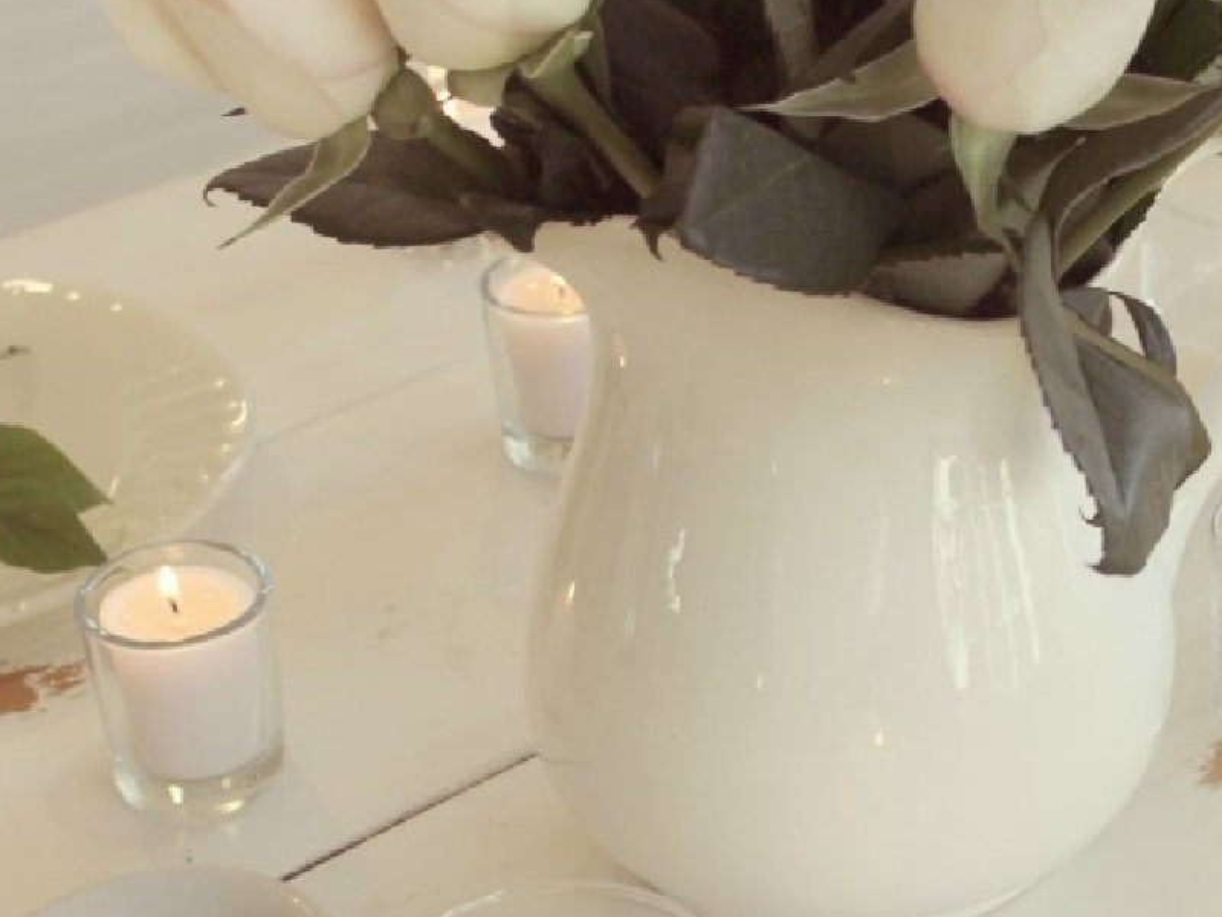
The tealight candle in glass at (184,674) is approximately 4.9 cm in width.
Tip to tip, the tealight candle in glass at (184,674) measures about 7.3 cm.
When the green rose leaf at (1108,414) and the tealight candle in glass at (184,674) are compared by camera distance, the farther is the tealight candle in glass.
The straight-line distance between the green rose leaf at (1108,414) and the white ceramic pitcher at (853,593) is 9.6 cm.
